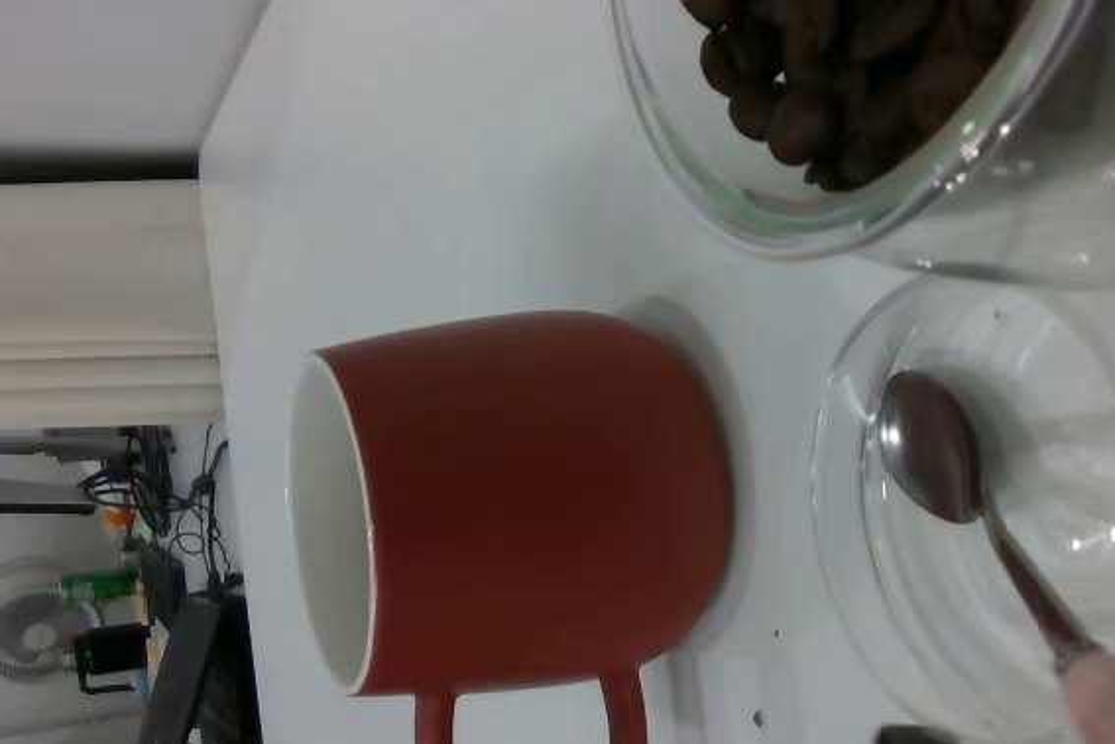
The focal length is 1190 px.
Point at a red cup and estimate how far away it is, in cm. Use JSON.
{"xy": [508, 483], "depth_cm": 25.3}
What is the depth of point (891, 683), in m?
0.242
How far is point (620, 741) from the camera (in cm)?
30.1
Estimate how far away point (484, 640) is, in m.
0.259
